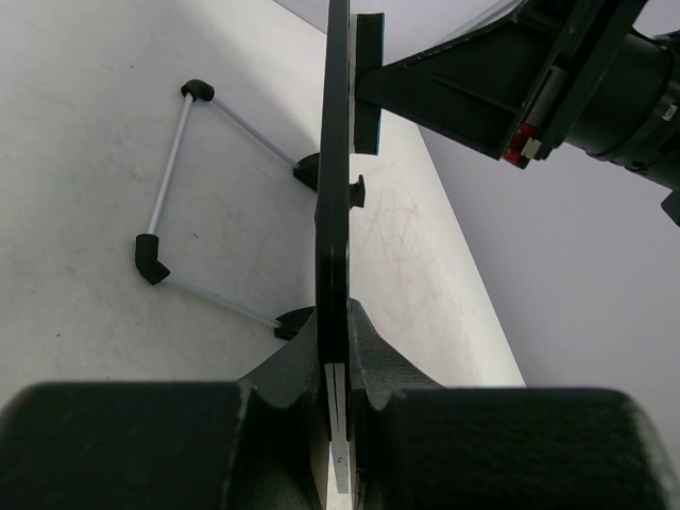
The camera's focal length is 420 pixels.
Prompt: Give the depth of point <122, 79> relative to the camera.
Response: 24.5cm

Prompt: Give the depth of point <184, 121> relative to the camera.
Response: 27.2cm

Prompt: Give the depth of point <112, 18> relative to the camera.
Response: 25.6cm

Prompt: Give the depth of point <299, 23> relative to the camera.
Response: 49.6cm

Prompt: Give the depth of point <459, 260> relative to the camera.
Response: 67.1cm

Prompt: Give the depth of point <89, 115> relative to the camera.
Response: 21.8cm

